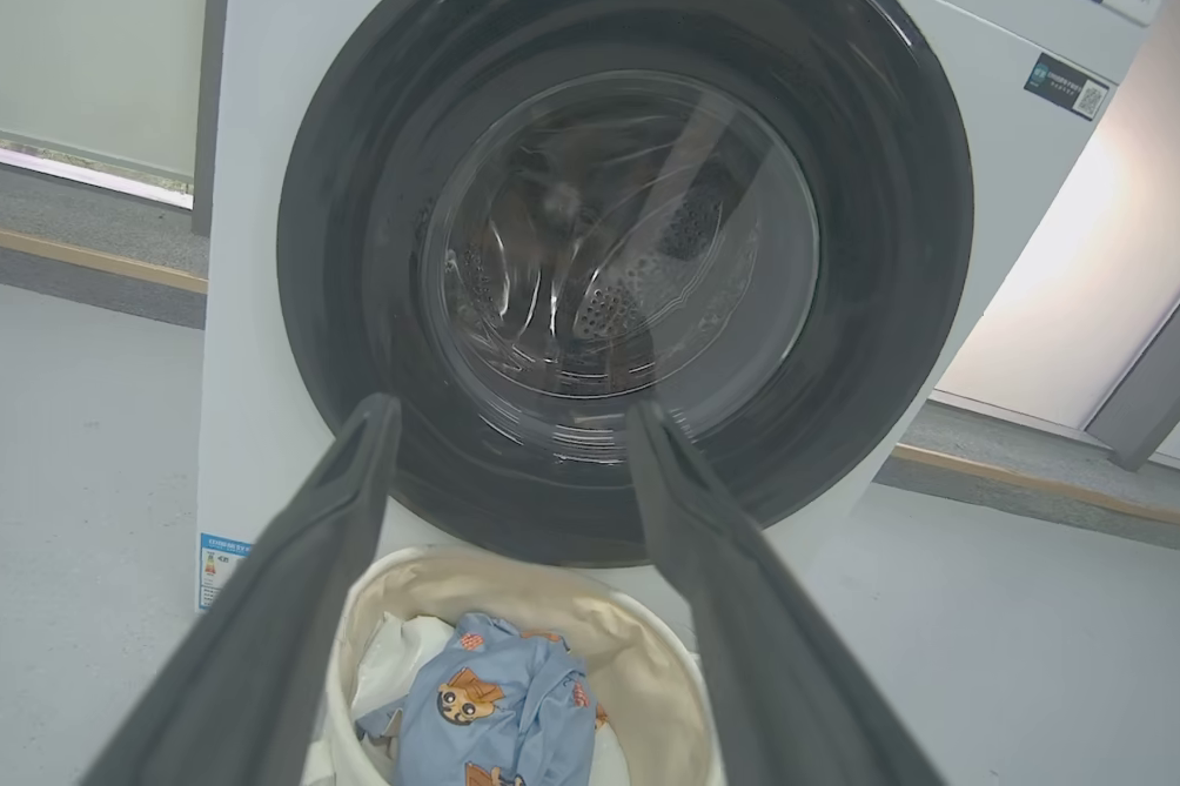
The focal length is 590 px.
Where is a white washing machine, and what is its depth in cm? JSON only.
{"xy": [659, 167], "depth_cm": 43.4}
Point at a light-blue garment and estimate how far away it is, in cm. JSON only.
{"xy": [498, 705], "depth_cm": 41.6}
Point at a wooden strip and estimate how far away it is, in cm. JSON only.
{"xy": [180, 276], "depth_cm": 108.4}
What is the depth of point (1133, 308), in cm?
137.6
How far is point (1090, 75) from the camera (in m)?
0.383
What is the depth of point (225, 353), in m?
0.454
